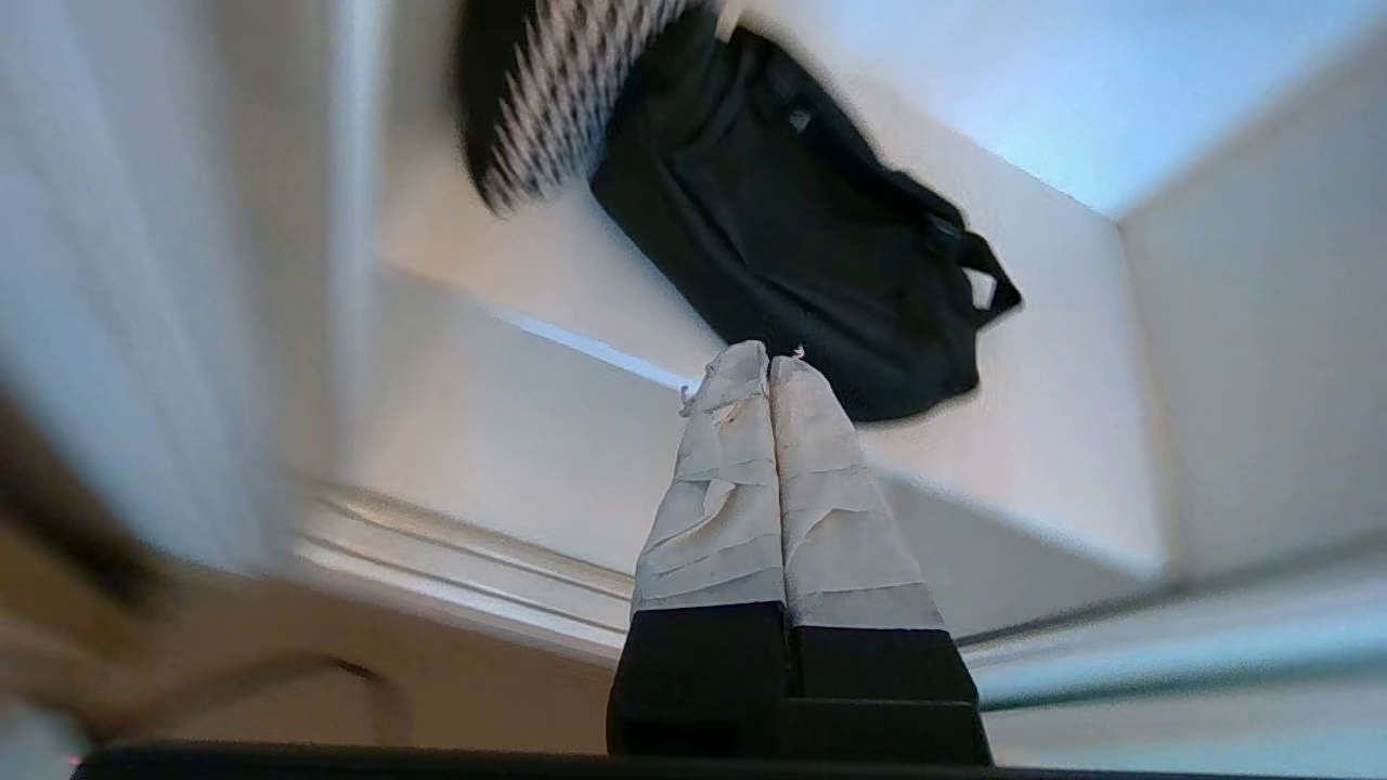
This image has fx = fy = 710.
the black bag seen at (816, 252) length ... 32.6 centimeters
